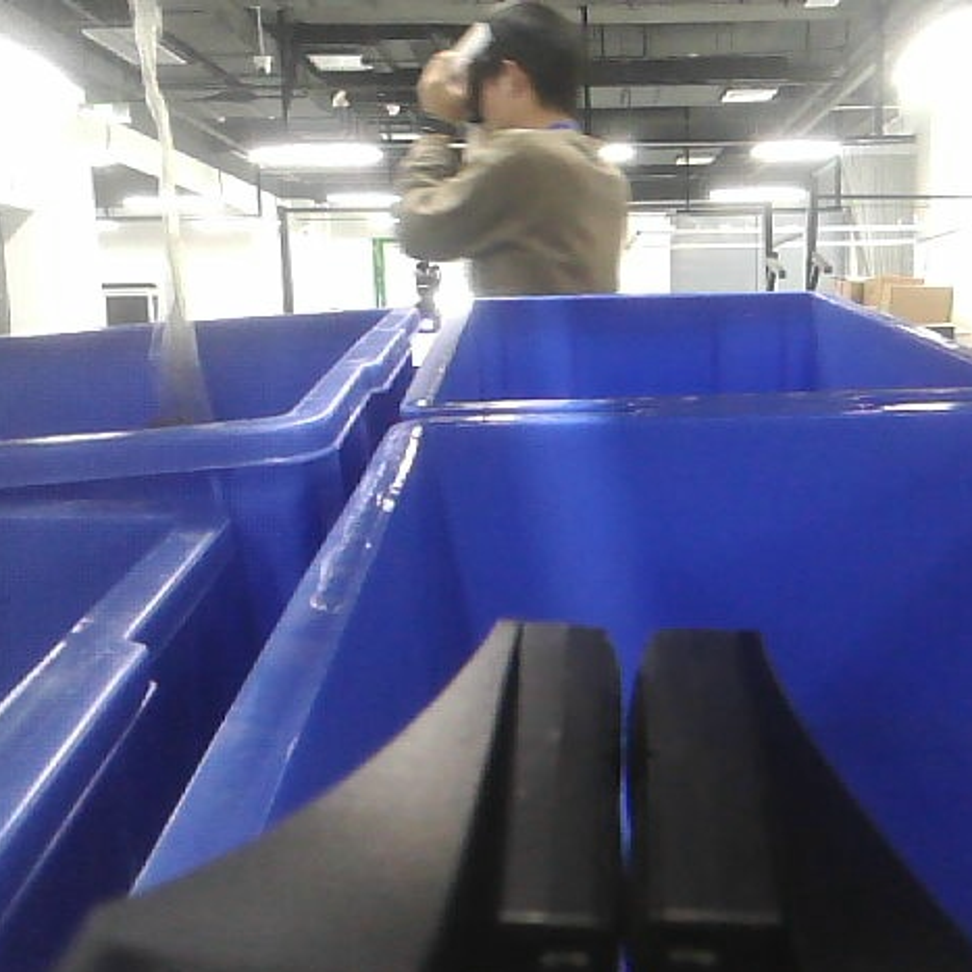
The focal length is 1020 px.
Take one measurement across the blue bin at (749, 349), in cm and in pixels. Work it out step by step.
Actual size: about 35.0 cm
Endpoints: (428, 356), (955, 345)
Apparent size = sqrt((955 - 428)^2 + (356 - 345)^2) = 527 px
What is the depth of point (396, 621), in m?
0.36
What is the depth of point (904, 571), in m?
0.53
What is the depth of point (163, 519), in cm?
39.6
